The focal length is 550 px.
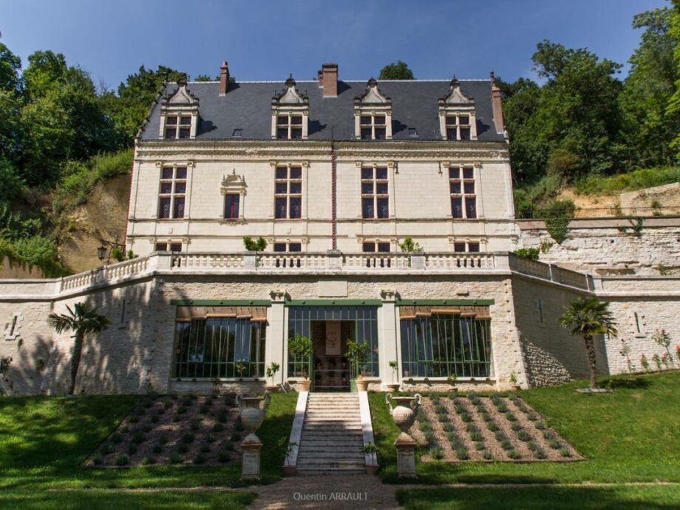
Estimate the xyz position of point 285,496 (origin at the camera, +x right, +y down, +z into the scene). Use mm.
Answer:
(-872, 3861, 8807)

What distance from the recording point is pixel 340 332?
18.5 m

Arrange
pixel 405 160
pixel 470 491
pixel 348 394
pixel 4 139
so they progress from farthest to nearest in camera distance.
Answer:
pixel 4 139
pixel 405 160
pixel 348 394
pixel 470 491

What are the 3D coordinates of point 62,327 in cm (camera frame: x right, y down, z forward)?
(-823, 214, 1619)

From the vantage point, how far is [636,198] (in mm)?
29898

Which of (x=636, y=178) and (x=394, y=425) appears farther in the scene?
(x=636, y=178)

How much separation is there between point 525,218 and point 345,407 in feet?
55.8

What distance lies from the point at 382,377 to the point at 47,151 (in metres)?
26.5

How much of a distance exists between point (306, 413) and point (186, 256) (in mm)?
6630

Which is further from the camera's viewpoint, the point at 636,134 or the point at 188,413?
the point at 636,134

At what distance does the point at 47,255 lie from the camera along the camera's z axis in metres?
24.3

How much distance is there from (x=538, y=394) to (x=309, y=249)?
37.4ft

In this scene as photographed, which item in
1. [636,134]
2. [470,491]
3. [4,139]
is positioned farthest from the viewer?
[636,134]

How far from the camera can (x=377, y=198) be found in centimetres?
2478

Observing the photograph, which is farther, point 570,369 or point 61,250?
point 61,250

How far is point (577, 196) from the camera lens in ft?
106

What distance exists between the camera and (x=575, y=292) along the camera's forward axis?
19.5 metres

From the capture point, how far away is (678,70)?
24678 mm

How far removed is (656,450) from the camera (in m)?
11.8

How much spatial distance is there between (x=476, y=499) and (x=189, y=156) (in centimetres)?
2066

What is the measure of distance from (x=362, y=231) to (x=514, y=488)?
16.1 m

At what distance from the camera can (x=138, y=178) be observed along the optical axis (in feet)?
80.7

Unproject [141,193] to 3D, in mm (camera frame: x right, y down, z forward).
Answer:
(-8837, -2732, 24401)
